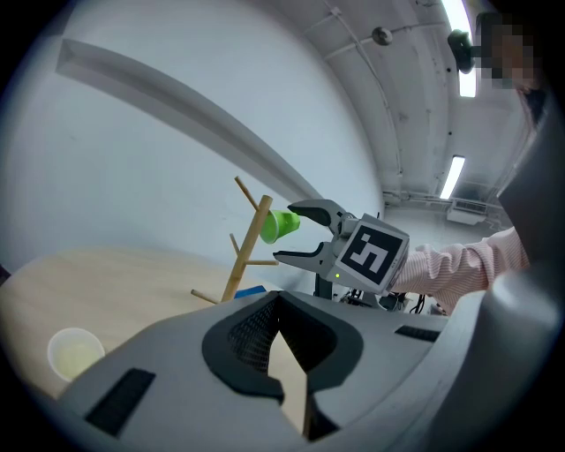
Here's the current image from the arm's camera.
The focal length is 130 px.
d(the surface at (302, 160), the surface at (334, 202)) (cm) = 80
the surface at (199, 152) range from camera (cm) = 62
distant one of the surface at (191, 226), the surface at (334, 202) = surface at (191, 226)
